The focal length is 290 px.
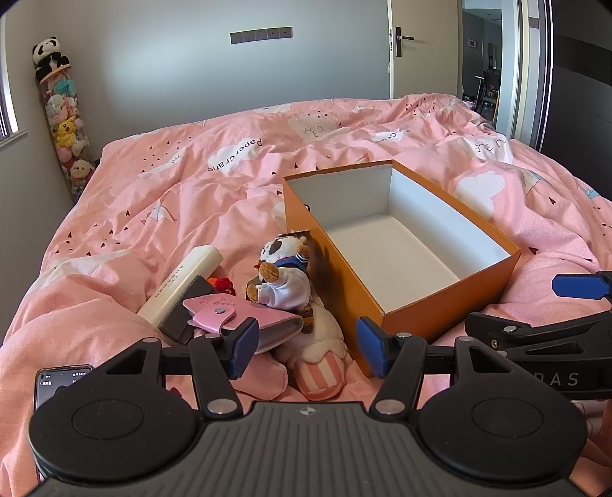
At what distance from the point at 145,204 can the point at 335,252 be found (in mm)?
541

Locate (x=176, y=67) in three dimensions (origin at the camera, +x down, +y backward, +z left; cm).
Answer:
(-129.1, -149.6, 88.8)

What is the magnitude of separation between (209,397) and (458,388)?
64mm

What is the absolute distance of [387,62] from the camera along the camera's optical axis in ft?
5.890

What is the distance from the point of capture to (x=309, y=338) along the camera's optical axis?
280mm

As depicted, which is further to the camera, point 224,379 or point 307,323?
point 307,323

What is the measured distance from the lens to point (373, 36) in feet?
5.408

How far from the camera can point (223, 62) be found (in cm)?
158.5

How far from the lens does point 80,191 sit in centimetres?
152.4

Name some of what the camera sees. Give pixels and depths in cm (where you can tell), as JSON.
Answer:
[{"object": "orange box", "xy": [432, 317], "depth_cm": 26.1}, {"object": "phone", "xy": [61, 382]}]

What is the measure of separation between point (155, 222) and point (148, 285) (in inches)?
7.69

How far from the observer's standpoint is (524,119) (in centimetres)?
146.0

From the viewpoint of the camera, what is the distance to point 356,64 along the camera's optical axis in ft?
5.879

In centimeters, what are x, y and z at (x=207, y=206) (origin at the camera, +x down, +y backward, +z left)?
(-10.1, -55.4, 20.3)

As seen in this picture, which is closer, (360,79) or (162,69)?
(162,69)

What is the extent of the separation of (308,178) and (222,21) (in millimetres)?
1834

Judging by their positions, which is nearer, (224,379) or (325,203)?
(224,379)

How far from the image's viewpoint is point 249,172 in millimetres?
705
